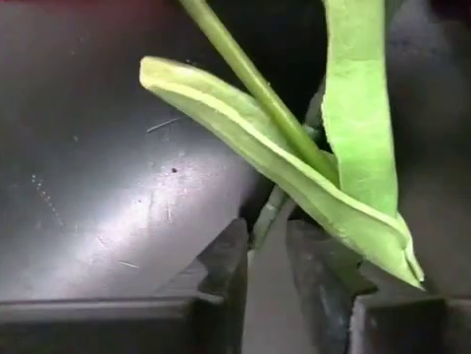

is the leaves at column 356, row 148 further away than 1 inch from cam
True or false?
true

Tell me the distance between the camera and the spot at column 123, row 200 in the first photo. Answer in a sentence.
The scene depth at the spot at column 123, row 200 in the first photo is 3.9 inches.

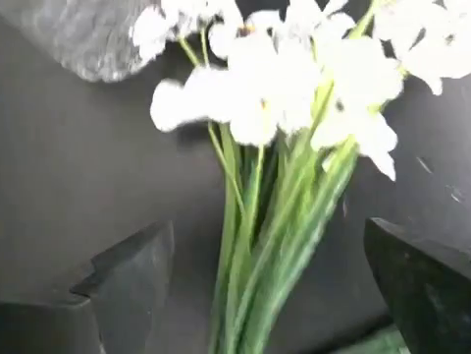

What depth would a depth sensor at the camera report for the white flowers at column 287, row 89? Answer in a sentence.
The white flowers at column 287, row 89 sit 5.0 inches from the camera.

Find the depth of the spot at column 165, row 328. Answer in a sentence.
The spot at column 165, row 328 sits 5.7 inches from the camera.

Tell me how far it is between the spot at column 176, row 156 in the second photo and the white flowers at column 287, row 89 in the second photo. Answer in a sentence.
The distance separating the spot at column 176, row 156 in the second photo and the white flowers at column 287, row 89 in the second photo is roughly 2.4 inches.

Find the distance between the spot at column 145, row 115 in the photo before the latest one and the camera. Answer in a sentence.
From the lens, the spot at column 145, row 115 in the photo before the latest one is about 3.5 inches away.

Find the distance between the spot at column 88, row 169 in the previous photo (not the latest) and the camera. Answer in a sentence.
The range from the camera to the spot at column 88, row 169 in the previous photo (not the latest) is 3.8 inches.

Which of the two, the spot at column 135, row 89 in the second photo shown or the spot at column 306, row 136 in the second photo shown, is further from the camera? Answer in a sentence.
Of the two, the spot at column 135, row 89 in the second photo shown and the spot at column 306, row 136 in the second photo shown, the farther is the spot at column 135, row 89 in the second photo shown.

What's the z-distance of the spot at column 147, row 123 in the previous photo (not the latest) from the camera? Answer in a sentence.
From the lens, the spot at column 147, row 123 in the previous photo (not the latest) is about 3.6 inches away.

